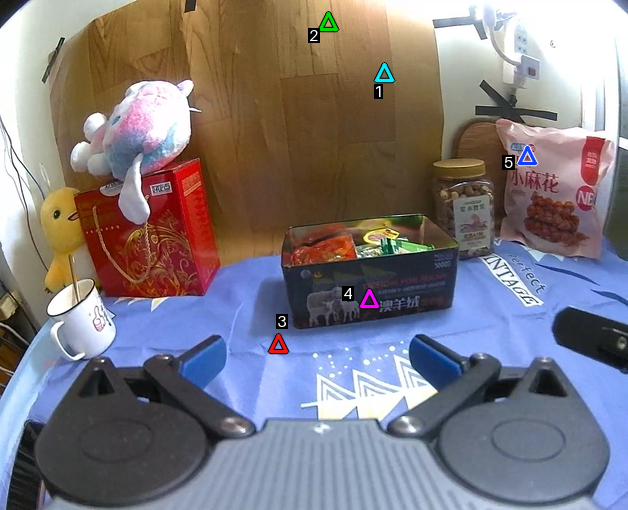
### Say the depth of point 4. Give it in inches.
12.8 inches.

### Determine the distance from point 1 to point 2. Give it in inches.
4.8 inches.

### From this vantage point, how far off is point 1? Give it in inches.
14.7 inches.

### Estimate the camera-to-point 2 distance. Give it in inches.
12.8 inches.

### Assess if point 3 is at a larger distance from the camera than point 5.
Nope.

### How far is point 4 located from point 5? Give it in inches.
14.8 inches.

